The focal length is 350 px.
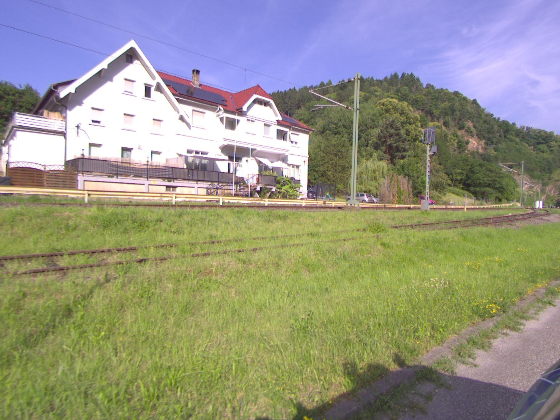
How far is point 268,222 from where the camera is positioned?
513 inches

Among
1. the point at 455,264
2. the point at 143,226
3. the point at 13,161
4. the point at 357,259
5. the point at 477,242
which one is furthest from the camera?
the point at 13,161

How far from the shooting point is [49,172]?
70.1ft

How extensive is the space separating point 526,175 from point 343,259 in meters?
62.2

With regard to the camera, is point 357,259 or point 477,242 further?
point 477,242

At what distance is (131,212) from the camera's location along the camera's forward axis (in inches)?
419

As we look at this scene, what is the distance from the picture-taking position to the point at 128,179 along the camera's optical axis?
24.5 metres

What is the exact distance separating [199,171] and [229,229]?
18114 mm

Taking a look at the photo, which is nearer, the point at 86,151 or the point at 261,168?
the point at 86,151

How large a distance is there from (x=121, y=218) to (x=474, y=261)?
9.30 metres

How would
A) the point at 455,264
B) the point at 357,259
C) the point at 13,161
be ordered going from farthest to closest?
the point at 13,161 > the point at 455,264 > the point at 357,259

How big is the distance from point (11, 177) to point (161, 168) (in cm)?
925

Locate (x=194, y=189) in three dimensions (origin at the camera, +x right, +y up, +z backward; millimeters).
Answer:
(-7029, 1645, -28375)

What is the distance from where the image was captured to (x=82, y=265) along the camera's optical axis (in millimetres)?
5274

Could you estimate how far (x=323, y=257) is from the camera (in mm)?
7043

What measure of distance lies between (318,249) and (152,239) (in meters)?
4.35

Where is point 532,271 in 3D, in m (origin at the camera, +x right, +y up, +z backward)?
(5.00, -1.18, -7.03)

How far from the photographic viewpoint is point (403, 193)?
47.8m

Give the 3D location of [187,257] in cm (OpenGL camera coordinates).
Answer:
(-160, -79, -595)

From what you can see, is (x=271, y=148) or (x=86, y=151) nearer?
(x=86, y=151)

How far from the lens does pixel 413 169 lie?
170 feet

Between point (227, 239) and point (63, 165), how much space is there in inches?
726

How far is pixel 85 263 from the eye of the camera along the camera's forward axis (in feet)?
17.6
